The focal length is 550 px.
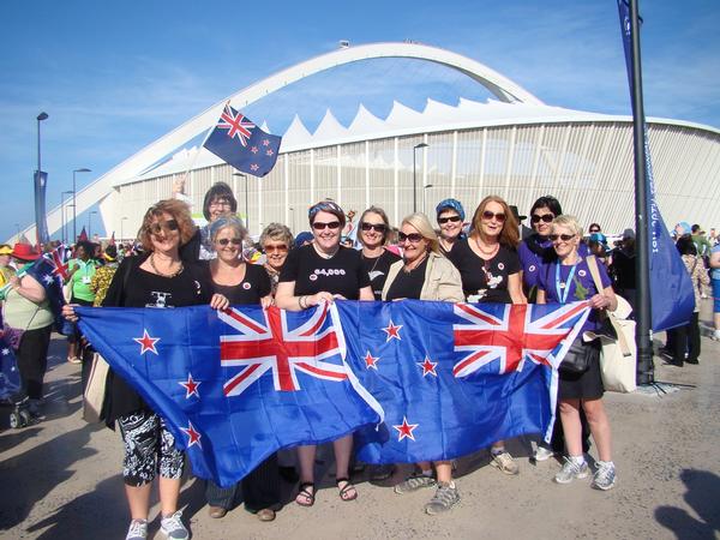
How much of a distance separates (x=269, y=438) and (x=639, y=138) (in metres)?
5.90

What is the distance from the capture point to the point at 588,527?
12.0 ft

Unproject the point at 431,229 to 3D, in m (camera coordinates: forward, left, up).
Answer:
(4.36, -0.56, 0.32)

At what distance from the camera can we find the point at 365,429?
165 inches

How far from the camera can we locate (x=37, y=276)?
6.26 meters

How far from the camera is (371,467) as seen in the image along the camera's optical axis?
4738 mm

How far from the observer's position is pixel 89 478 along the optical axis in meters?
4.66

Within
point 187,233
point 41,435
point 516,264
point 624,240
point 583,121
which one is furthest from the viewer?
point 583,121

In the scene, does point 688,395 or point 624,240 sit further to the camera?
point 624,240

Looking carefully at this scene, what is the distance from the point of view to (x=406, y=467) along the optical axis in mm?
4785

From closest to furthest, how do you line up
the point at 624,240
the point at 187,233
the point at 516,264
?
the point at 187,233 → the point at 516,264 → the point at 624,240

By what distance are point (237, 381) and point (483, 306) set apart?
1994mm

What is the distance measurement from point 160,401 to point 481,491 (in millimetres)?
2496

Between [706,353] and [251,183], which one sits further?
[251,183]

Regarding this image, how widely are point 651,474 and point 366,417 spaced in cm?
243

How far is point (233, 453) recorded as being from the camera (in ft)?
12.1

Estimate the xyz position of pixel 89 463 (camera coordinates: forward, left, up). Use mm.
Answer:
(4988, 2448, -1753)

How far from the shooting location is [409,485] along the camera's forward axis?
168 inches

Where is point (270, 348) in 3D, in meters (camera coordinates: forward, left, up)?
(4.05, 0.66, -0.58)

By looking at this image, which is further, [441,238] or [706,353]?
[706,353]

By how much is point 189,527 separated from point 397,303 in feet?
7.10

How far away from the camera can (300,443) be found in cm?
386

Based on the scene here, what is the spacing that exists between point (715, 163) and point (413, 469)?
75948 millimetres
